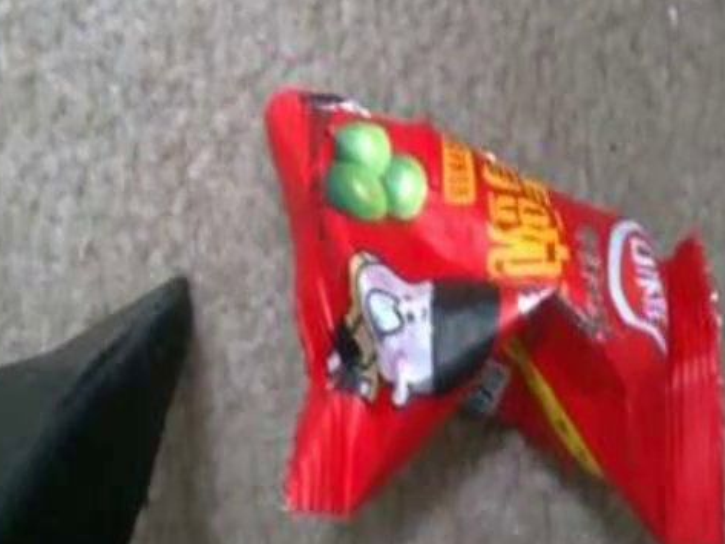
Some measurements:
distance from camera to the red snack wrapper seen at (498, 317), in inches? Leave out the unit.
Answer: 3.9
distance from camera to pixel (452, 443), in inches? Leave out the unit.
Answer: 4.7
distance from camera to pixel (469, 316), in inches? Leave out the unit.
Answer: 3.9
distance from camera to pixel (701, 276), in inches? Leave out the unit.
Answer: 4.3
distance from camera to pixel (658, 298), in inches? Leave out the unit.
Answer: 4.2
distance from camera to pixel (662, 34), in inches? Leave out the unit.
Answer: 5.1
Of pixel (396, 198) and pixel (39, 222), is the latter farther from the camera?
Answer: yes
